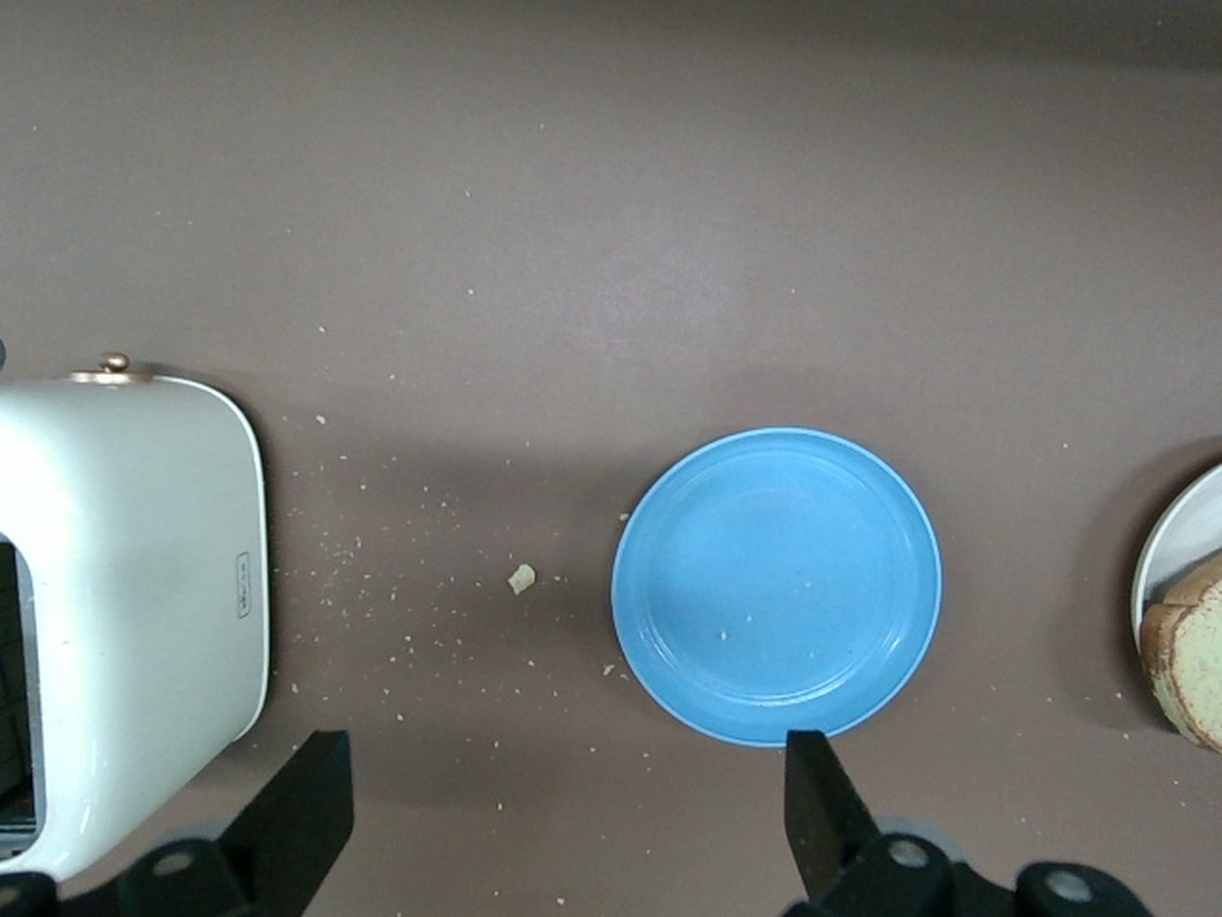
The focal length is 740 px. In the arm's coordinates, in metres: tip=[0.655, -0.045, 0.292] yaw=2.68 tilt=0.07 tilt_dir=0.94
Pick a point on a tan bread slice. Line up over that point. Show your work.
Tan bread slice: at (1180, 629)
Spot straight below the gripper: (606, 492)
Error right in the picture ≈ 0.335 m
Error up in the picture ≈ -0.081 m
Picture right, in the arm's axes = (cos(yaw), sin(yaw)) = (cos(2.68), sin(2.68)) = (-0.895, 0.445)
Picture up, in the arm's axes = (-sin(yaw), cos(yaw)) = (-0.445, -0.895)
Move = error right × picture right + error up × picture up = 0.335 × (-0.895, 0.445) + (-0.081) × (-0.445, -0.895) = (-0.264, 0.222) m
Target = tip + move = (0.655, -0.045) + (-0.264, 0.222) = (0.391, 0.177) m
Distance to move = √((-0.264)² + 0.222²) = 0.345 m
Lined up to begin with (within 0.02 m)? 0.345 ≥ 0.02, so no
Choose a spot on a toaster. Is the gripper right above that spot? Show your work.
Toaster: at (134, 520)
Spot straight below the gripper: (606, 492)
Error right in the picture ≈ -0.207 m
Error up in the picture ≈ 0.017 m (measured parallel to the ground, though from here the point appears below the landing spot)
Picture right, in the arm's axes = (cos(yaw), sin(yaw)) = (cos(2.68), sin(2.68)) = (-0.895, 0.445)
Picture up, in the arm's axes = (-sin(yaw), cos(yaw)) = (-0.445, -0.895)
Move = error right × picture right + error up × picture up = -0.207 × (-0.895, 0.445) + 0.017 × (-0.445, -0.895) = (0.178, -0.107) m
Target = tip + move = (0.655, -0.045) + (0.178, -0.107) = (0.833, -0.152) m
Distance to move = √(0.178² + (-0.107)²) = 0.208 m
Lined up (within 0.02 m)? 0.208 ≥ 0.02, so no
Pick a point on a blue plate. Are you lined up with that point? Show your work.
Blue plate: at (778, 574)
Spot straight below the gripper: (606, 492)
Error right in the picture ≈ 0.105 m
Error up in the picture ≈ -0.053 m
Picture right, in the arm's axes = (cos(yaw), sin(yaw)) = (cos(2.68), sin(2.68)) = (-0.895, 0.445)
Picture up, in the arm's axes = (-sin(yaw), cos(yaw)) = (-0.445, -0.895)
Move = error right × picture right + error up × picture up = 0.105 × (-0.895, 0.445) + (-0.053) × (-0.445, -0.895) = (-0.070, 0.094) m
Target = tip + move = (0.655, -0.045) + (-0.070, 0.094) = (0.585, 0.049) m
Distance to move = √((-0.070)² + 0.094²) = 0.117 m
Lined up (within 0.02 m)? 0.117 ≥ 0.02, so no
